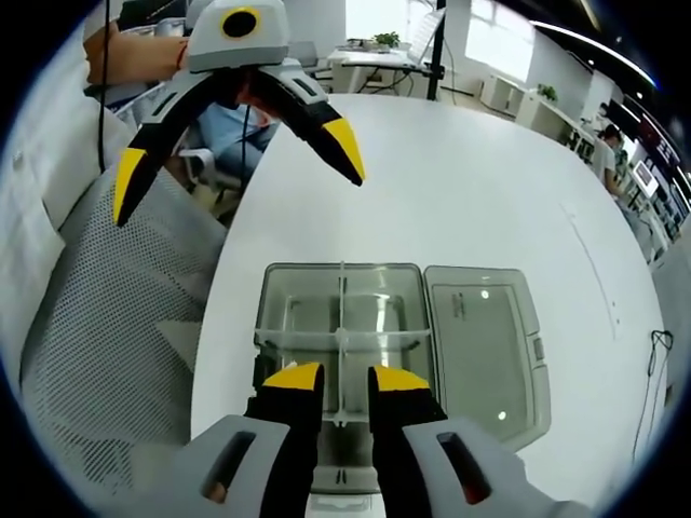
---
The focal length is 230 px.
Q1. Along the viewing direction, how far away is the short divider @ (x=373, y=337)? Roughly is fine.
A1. Measured from the camera, the short divider @ (x=373, y=337) is 14 centimetres away.

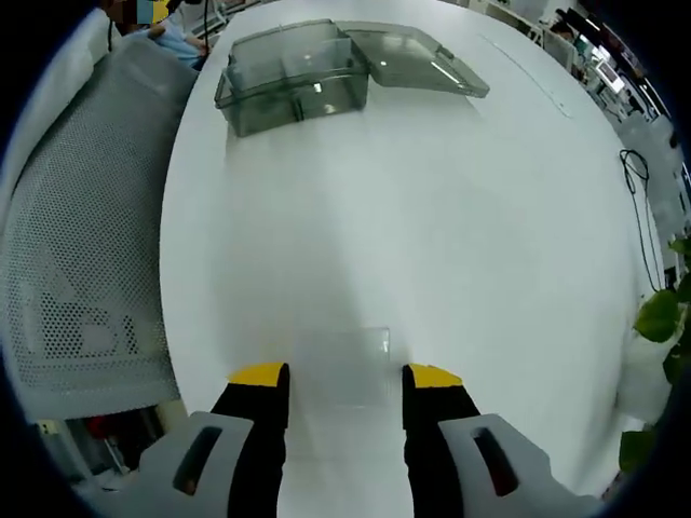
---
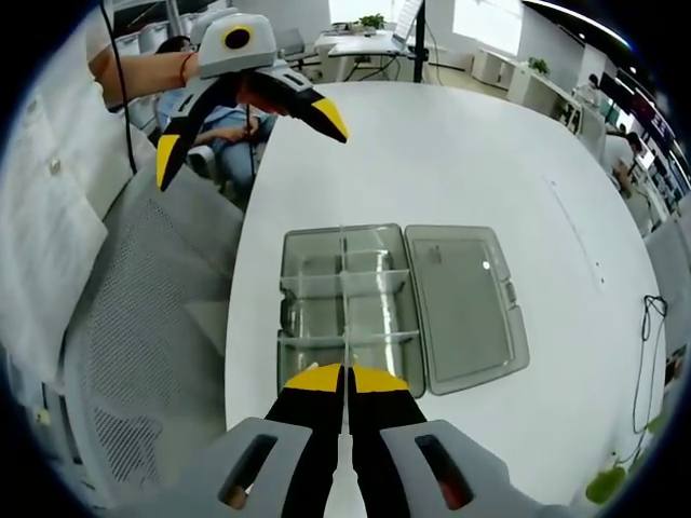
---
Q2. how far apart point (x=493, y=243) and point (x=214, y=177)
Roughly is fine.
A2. The distance of point (x=493, y=243) from point (x=214, y=177) is about 106 centimetres.

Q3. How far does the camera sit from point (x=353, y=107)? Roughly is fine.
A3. Along the camera's viewing axis, point (x=353, y=107) is 44 centimetres out.

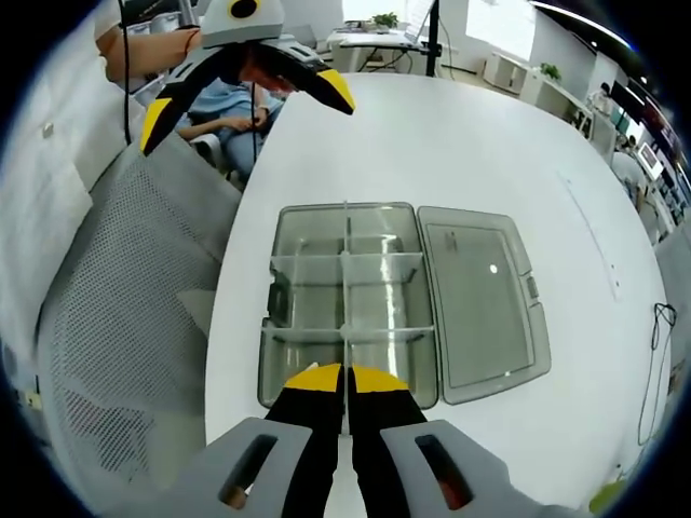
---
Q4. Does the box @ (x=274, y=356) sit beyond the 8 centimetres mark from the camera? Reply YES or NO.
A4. YES

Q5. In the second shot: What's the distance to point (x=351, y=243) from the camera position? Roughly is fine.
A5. The distance between the lens and point (x=351, y=243) is 13 centimetres.

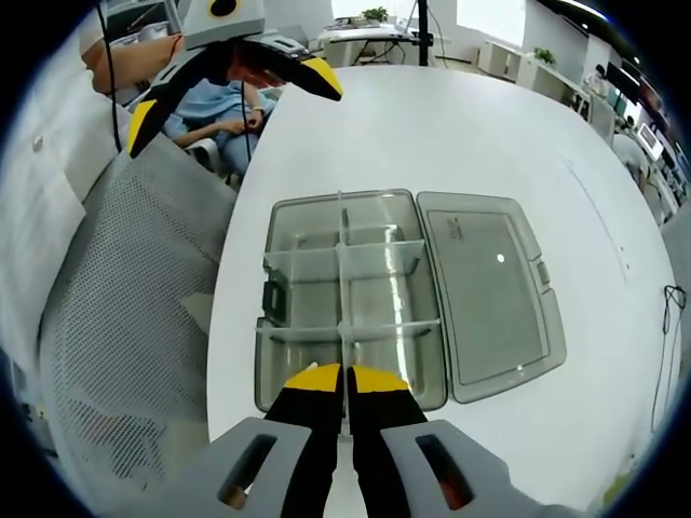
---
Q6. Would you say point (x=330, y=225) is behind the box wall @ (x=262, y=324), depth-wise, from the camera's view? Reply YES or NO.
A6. YES

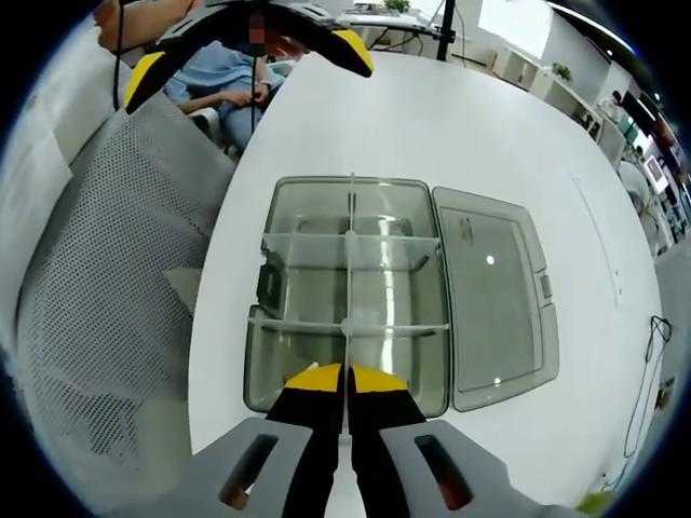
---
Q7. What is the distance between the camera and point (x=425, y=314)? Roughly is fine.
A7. From the viewpoint of this photo, point (x=425, y=314) is 15 centimetres away.

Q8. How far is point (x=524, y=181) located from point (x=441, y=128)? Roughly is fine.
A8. Straight-line distance, point (x=524, y=181) to point (x=441, y=128): 14 centimetres.

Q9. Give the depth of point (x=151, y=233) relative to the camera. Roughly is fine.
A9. The scene depth at point (x=151, y=233) is 15 centimetres.

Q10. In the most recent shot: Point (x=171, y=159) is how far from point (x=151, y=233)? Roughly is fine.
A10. distance from point (x=151, y=233) to point (x=171, y=159) is roughly 8 centimetres

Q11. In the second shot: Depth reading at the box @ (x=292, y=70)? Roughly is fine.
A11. The distance between the camera and the box @ (x=292, y=70) comes out to 11 centimetres.

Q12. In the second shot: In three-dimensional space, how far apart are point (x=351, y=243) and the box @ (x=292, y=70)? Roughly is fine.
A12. The distance from point (x=351, y=243) to the box @ (x=292, y=70) is 13 centimetres.

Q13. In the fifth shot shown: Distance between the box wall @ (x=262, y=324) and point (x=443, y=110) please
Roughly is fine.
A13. From the box wall @ (x=262, y=324) to point (x=443, y=110) it is 43 centimetres.

